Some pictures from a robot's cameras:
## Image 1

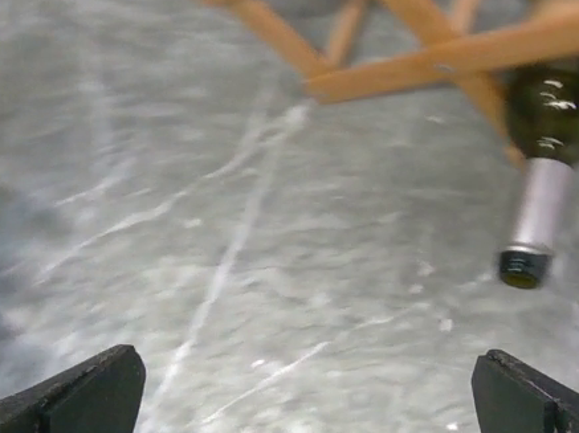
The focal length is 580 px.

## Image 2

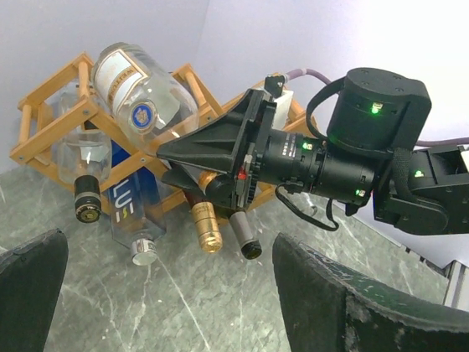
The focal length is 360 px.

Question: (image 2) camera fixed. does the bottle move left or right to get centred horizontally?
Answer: Right

